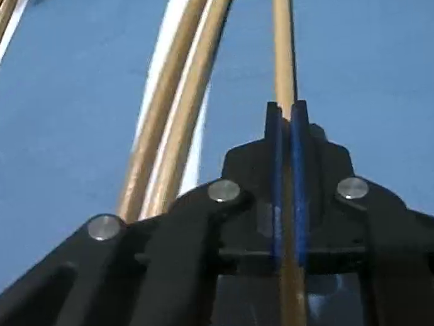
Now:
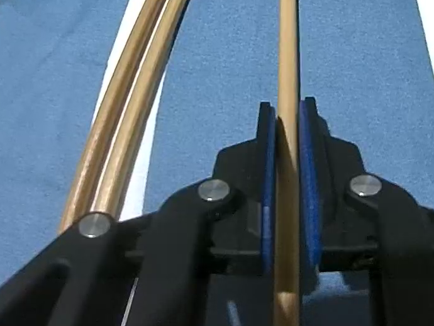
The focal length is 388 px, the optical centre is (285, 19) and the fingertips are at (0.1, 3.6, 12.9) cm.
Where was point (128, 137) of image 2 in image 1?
[177, 149]
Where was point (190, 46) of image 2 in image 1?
[235, 54]
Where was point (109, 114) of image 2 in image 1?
[155, 125]
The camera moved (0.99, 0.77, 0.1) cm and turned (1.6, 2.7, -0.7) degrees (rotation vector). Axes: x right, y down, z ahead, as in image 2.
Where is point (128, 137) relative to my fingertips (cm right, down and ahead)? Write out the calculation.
Same point in image 1: (177, 149)
Lens distortion: too large to triangulate
Estimated depth ≈ 12.9 cm
Right of the camera ≈ -5.7 cm
Down from the camera ≈ 4.3 cm
Offset = (right, down, depth) - fingertips = (-5.7, 4.3, 12.9) - (0.1, 3.6, 12.9) = (-5.8, 0.7, 0.0) cm
If I closed now, would that point be between the fingertips? no
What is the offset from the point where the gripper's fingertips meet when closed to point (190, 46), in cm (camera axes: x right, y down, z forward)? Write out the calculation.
Same point in image 1: (235, 54)
Lens distortion: small
With the camera's turn undone = (235, 54) rotated by (-1.6, -2.7, 0.7) degrees = (216, 65)
Parallax in x = 216 - 190 = 26 px
Pixels from centre = 216 - 285 = -69 px
Depth = (focal length * move right - pixels from centre * move ahead) / parallax = (388 * 0.99 - (-69) * 0.1) / 26 = (384.12 - (-6.9)) / 26 = 391.02 / 26 = 15.0 cm
Right of the camera = (x - centre x) * depth / focal length = (190 - 285) * 15.0 / 388 = -3.7 cm
Down from the camera = (y - centre y) * depth / focal length = (46 - 19) * 15.0 / 388 = 1.0 cm
Offset = (right, down, depth) - fingertips = (-3.7, 1.0, 15.0) - (0.1, 3.6, 12.9) = (-3.8, -2.6, 2.1) cm
If I closed now, would that point be between the fingertips? no
